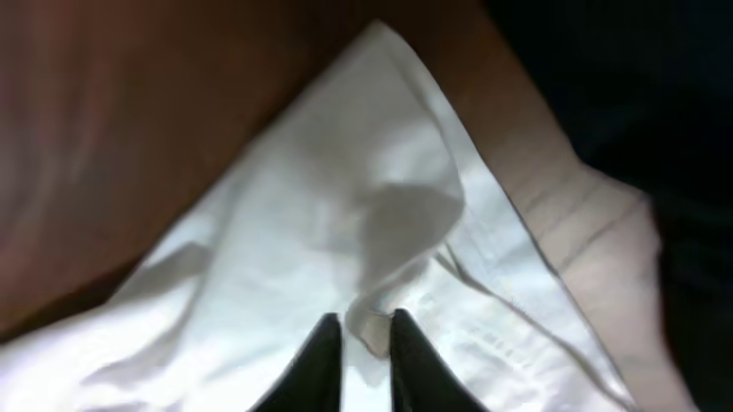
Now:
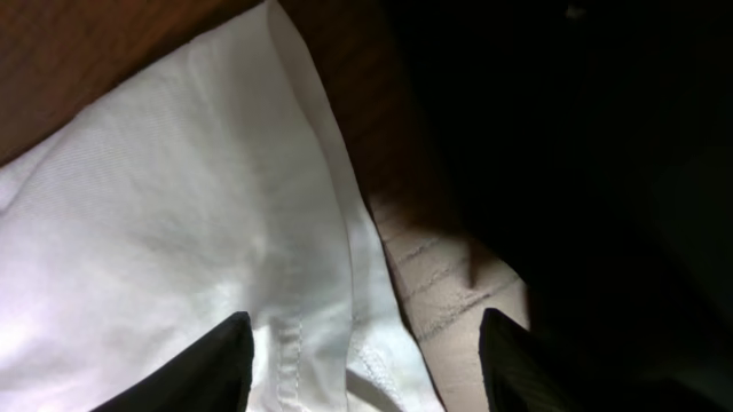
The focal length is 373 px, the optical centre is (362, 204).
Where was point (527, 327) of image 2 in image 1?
[659, 245]
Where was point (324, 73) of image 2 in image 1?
[431, 62]
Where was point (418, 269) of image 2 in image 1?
[543, 212]
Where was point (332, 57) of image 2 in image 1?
[435, 47]
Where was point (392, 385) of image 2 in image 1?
[535, 316]
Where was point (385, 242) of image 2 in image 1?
[508, 194]
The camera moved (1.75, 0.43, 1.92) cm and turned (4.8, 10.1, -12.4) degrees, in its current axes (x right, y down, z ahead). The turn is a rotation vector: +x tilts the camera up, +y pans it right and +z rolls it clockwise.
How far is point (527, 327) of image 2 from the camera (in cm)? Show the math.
In image 1: (659, 245)
Lens distortion: small
Corrected for the turn = (659, 245) rotated by (-4.8, -10.1, 12.4) degrees = (552, 321)
Shift in x = 552 - 527 = 25 px
Pixels from centre = 552 - 362 = 190 px
Depth = (focal length * move right - pixels from centre * move ahead) / shift = (373 * 1.75 - 190 * 1.92) / 25 = (652.75 - 364.8) / 25 = 287.95 / 25 = 11.5 cm
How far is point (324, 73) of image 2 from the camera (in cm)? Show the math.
In image 1: (431, 62)
Lens distortion: small
Corrected for the turn = (431, 62) rotated by (-4.8, -10.1, 12.4) degrees = (388, 110)
Shift in x = 388 - 324 = 64 px
Pixels from centre = 388 - 362 = 26 px
Depth = (focal length * move right - pixels from centre * move ahead) / shift = (373 * 1.75 - 26 * 1.92) / 64 = (652.75 - 49.92) / 64 = 602.83 / 64 = 9.4 cm
